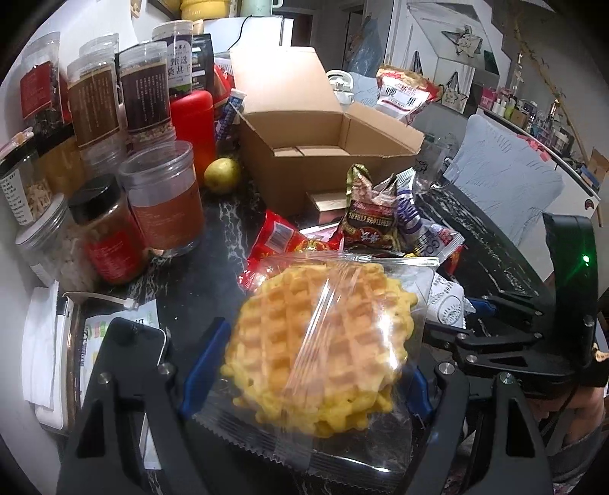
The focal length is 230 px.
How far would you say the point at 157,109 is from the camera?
0.182m

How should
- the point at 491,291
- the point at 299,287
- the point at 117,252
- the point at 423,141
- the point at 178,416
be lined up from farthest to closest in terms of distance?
the point at 423,141 → the point at 491,291 → the point at 117,252 → the point at 299,287 → the point at 178,416

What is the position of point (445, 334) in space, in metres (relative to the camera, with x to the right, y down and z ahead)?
(0.102, 0.055, 0.139)

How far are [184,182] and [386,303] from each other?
0.682 feet

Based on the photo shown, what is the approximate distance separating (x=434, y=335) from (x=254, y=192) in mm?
304

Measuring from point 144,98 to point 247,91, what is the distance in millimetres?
280

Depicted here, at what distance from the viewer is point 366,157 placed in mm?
272

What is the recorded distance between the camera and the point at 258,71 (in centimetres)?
39.1

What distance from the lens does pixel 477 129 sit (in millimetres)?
589

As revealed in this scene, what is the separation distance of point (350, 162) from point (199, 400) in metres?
0.281

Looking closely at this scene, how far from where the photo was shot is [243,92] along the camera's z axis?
1.155ft

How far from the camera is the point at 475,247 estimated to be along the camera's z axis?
0.309m

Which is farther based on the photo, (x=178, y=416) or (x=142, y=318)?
(x=142, y=318)

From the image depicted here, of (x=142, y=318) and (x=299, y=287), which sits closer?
(x=299, y=287)

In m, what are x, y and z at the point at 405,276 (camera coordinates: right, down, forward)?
(0.051, 0.009, 0.110)

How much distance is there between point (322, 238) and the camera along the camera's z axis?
0.255 metres

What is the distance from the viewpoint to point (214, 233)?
272 millimetres

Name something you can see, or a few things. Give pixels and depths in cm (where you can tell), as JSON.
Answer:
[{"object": "yellow fruit", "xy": [223, 175], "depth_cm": 29.6}, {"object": "red canister", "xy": [192, 122], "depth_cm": 25.5}, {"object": "clear-wrapped waffle packet", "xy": [324, 343]}, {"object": "dark marbled tabletop", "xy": [183, 274], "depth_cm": 22.5}]
